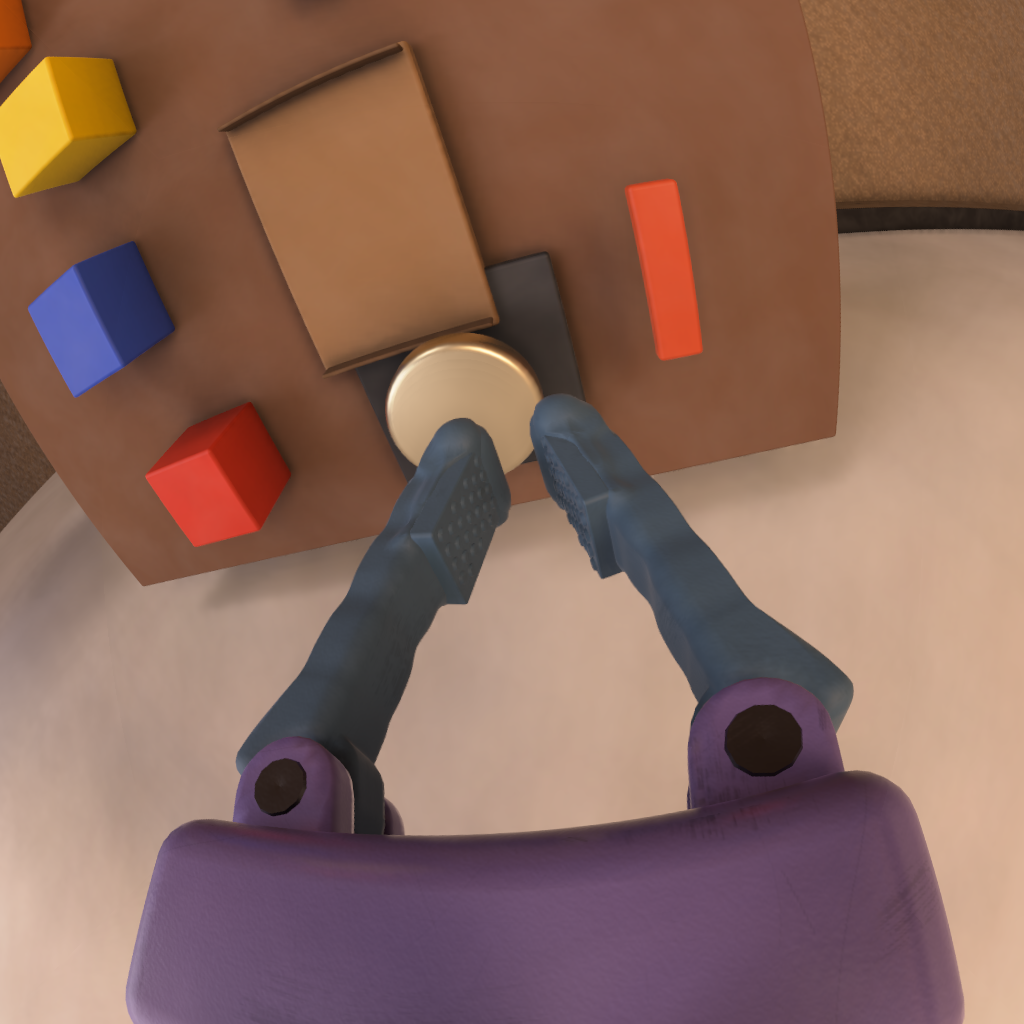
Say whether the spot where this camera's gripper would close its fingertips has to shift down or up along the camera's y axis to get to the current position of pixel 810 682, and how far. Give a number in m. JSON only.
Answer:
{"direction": "down", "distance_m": 0.037}

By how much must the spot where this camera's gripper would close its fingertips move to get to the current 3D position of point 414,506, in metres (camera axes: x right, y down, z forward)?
(-0.023, 0.014, -0.024)

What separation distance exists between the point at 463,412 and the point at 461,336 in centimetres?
3.1

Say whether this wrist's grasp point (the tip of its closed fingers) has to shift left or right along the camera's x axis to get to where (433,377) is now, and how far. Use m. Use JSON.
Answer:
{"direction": "left", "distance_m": 0.033}

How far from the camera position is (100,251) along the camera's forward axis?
7.41 inches

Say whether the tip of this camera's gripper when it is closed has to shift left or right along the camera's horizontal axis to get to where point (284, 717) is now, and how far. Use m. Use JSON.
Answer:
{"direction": "left", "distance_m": 0.039}

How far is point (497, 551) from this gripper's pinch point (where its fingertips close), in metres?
0.211

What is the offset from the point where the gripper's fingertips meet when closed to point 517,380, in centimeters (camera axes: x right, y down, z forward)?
(0.0, -3.6, 6.3)

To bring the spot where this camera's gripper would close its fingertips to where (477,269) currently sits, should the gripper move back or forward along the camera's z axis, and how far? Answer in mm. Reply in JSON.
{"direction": "forward", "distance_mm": 64}

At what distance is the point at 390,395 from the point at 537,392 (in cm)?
5.9

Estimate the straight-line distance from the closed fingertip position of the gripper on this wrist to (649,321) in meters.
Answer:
0.129

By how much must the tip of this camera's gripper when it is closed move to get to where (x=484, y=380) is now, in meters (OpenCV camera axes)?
(-0.013, -0.036, 0.063)

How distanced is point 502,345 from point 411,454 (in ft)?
0.198

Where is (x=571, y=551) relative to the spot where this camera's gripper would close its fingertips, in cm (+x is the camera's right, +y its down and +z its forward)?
(3.5, 4.0, 18.8)

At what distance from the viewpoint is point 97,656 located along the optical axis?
0.375 metres

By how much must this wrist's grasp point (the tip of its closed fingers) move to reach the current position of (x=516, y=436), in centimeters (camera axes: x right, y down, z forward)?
(0.0, -1.6, 7.8)

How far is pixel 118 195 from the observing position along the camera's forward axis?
0.172 m

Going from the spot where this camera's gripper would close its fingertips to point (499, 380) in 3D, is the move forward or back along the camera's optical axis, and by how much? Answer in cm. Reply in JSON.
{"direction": "forward", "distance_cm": 6.3}

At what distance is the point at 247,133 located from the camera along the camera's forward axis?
15.6cm

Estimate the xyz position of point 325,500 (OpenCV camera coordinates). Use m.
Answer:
(-0.108, -0.007, 0.288)
